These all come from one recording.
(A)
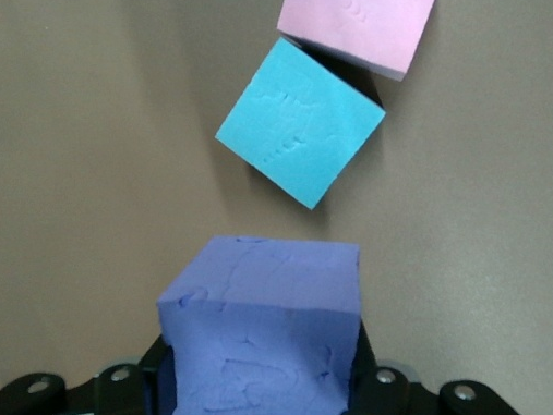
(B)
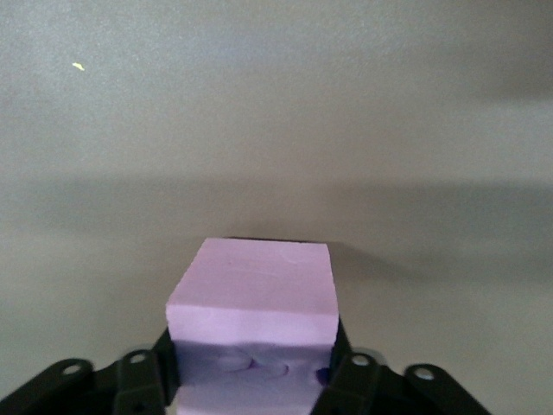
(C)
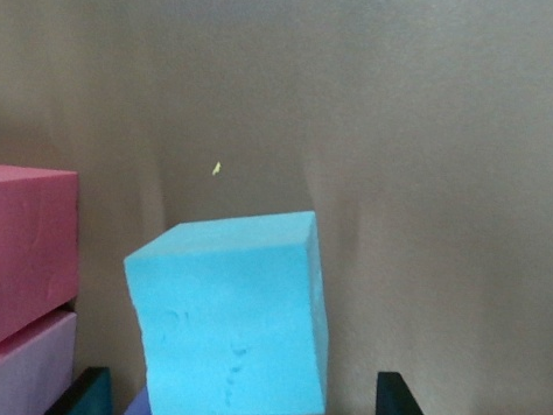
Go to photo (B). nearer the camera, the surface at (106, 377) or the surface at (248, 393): the surface at (106, 377)
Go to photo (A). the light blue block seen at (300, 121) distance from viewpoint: 20 cm
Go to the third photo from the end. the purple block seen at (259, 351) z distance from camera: 13 cm
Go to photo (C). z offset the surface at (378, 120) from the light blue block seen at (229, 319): 4 cm
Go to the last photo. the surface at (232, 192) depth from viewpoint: 20 cm
